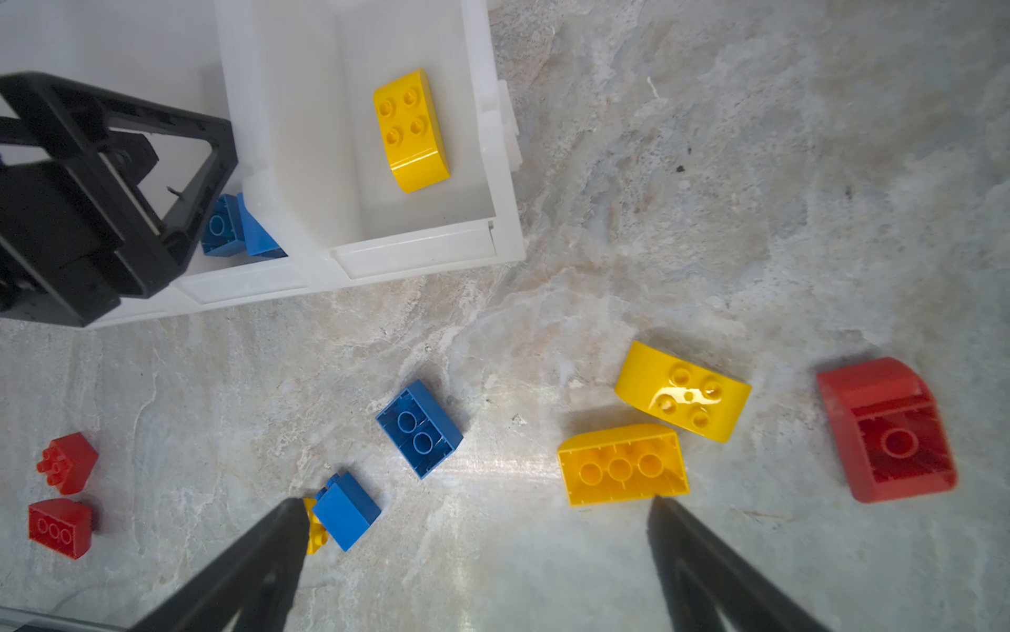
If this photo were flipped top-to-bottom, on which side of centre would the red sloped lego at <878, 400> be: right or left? right
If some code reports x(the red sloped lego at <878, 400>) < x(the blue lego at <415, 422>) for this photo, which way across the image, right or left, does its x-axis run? left
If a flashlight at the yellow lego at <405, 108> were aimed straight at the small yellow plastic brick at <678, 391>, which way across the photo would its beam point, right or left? right
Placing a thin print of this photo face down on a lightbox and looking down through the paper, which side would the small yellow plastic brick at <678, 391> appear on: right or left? left
